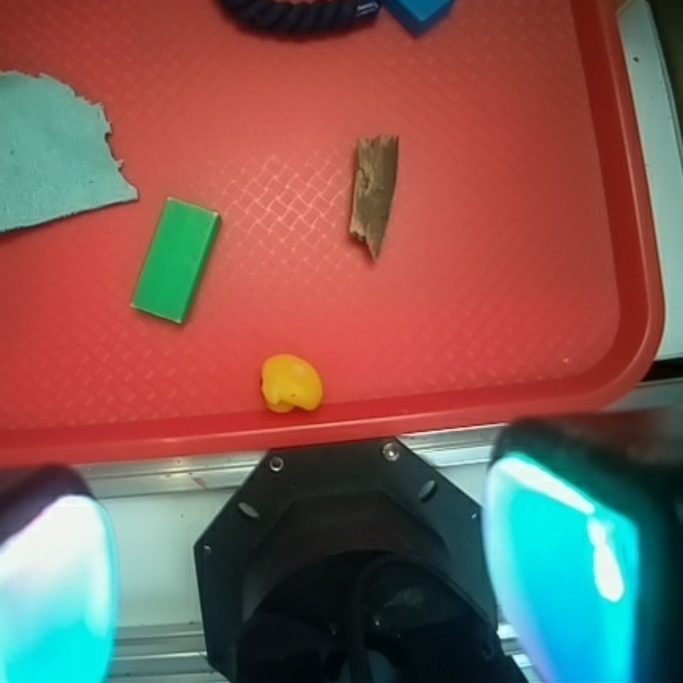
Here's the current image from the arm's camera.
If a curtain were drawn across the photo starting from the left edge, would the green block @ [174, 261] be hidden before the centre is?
Yes
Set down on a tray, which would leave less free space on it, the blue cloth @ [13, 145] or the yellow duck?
The blue cloth
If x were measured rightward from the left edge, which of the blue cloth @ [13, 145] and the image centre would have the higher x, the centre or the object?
The centre
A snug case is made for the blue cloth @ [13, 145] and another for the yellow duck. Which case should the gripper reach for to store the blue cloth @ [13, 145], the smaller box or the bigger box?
The bigger box
